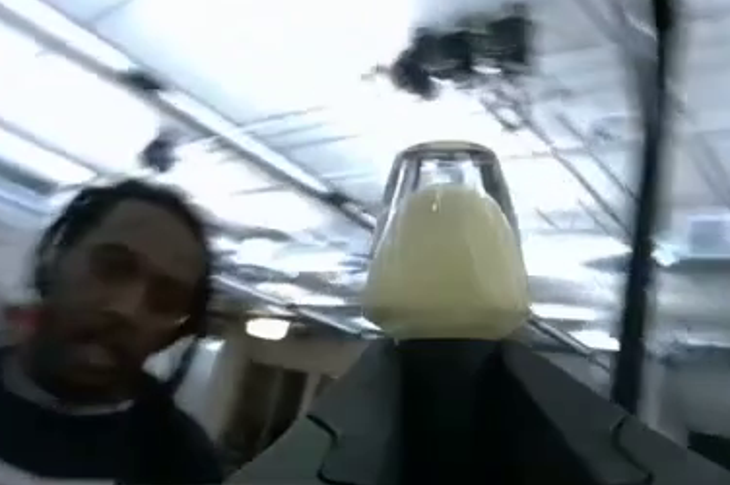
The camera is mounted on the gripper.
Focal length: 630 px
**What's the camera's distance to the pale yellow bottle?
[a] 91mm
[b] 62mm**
a

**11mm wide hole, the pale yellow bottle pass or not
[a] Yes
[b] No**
b

